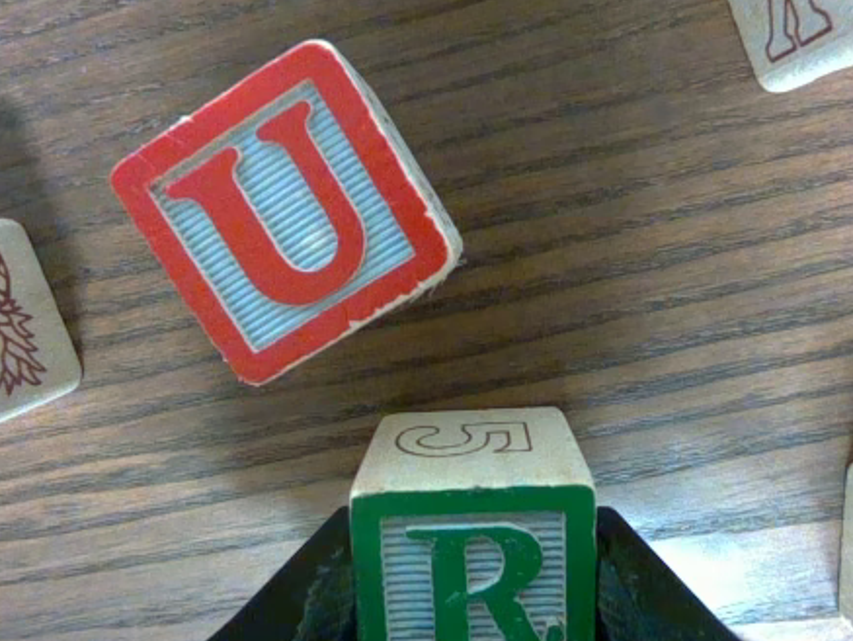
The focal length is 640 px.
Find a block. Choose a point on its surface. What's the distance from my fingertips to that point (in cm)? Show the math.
Where the fingertips would meet: pixel (460, 543), depth ~ 9.5 cm
Block: pixel (282, 202), depth ~ 7.0 cm
Forward = object depth - fingertip depth = 7.0 - 9.5 = -2.5 cm
Right of the fingertips ~ -2.0 cm
Down from the fingertips ~ -4.7 cm
Total distance = sqrt(forward**2 + right**2 + down**2) = sqrt((-2.5)**2 + (-2.0)**2 + (-4.7)**2) = 5.7 cm
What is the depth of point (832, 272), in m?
0.101
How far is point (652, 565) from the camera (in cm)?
7.4
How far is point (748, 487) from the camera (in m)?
0.106
